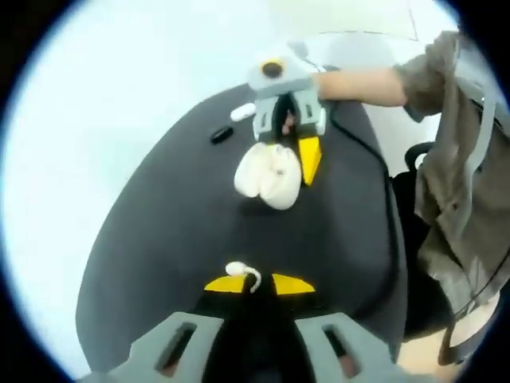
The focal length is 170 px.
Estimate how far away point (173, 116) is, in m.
0.624
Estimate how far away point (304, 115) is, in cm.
17.2
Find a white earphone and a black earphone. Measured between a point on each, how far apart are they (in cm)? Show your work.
White earphone: pixel (243, 112), depth ≈ 32.0 cm
Black earphone: pixel (221, 135), depth ≈ 29.6 cm
Difference in the image plane ≈ 7.2 cm
Depth difference = 32.0 − 29.6 = 2.4 cm
Distance = √(difference in the image plane² + depth difference²) = √(7.2² + 2.4²) = 7.6 cm
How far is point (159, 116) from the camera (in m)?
0.563
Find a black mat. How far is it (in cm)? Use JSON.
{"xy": [175, 231], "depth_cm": 19.8}
